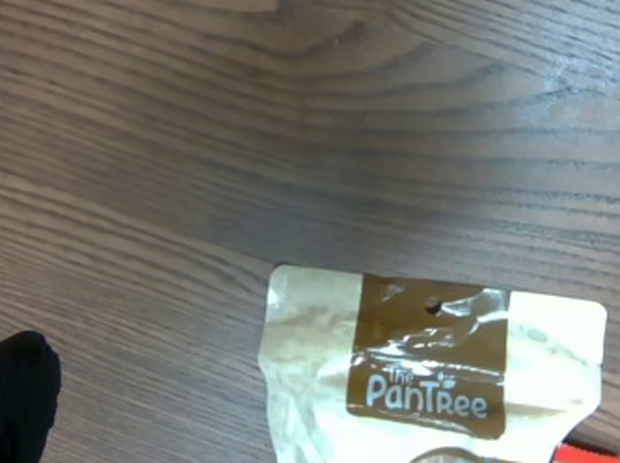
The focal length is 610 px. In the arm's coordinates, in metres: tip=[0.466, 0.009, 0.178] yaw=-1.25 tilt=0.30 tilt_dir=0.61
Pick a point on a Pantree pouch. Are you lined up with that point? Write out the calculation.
Pantree pouch: pixel (432, 376)
Spot straight below the gripper: (402, 162)
Error right in the picture ≈ 0.016 m
Error up in the picture ≈ -0.094 m
Picture right, in the arm's axes = (cos(yaw), sin(yaw)) = (cos(-1.25), sin(-1.25)) = (0.315, -0.949)
Picture up, in the arm's axes = (-sin(yaw), cos(yaw)) = (0.949, 0.315)
Move = error right × picture right + error up × picture up = 0.016 × (0.315, -0.949) + (-0.094) × (0.949, 0.315) = (-0.084, -0.045) m
New position = tip + move = (0.466, 0.009) + (-0.084, -0.045) = (0.382, -0.036) m
Length of the move = √((-0.084)² + (-0.045)²) = 0.095 m
Lined up (within 0.02 m)? 0.095 ≥ 0.02, so no
